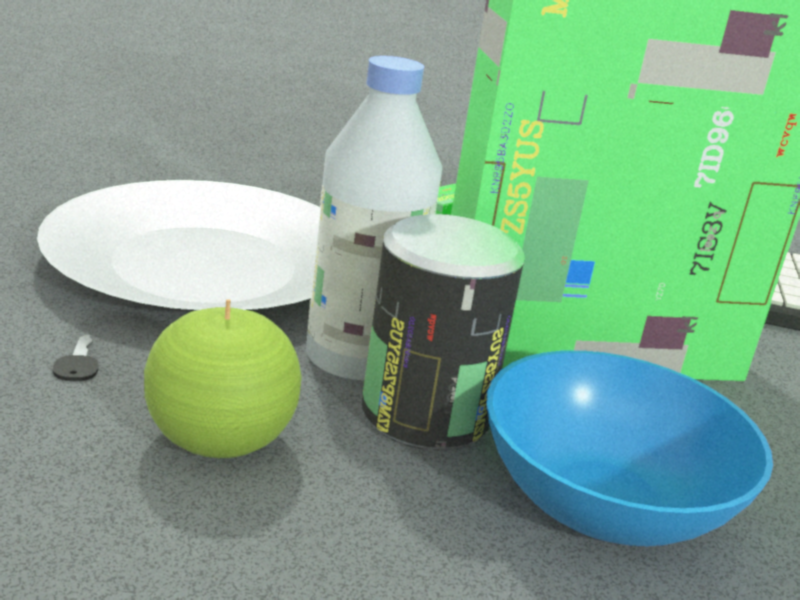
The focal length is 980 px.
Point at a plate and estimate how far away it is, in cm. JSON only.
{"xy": [186, 244], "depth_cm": 71.3}
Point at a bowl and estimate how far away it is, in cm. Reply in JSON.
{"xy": [625, 446], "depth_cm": 53.9}
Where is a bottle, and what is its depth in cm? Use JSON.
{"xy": [362, 205], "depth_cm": 53.5}
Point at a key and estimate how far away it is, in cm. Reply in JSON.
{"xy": [77, 363], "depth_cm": 55.3}
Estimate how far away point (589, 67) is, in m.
0.53
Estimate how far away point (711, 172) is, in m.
0.57
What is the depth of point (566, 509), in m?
0.44
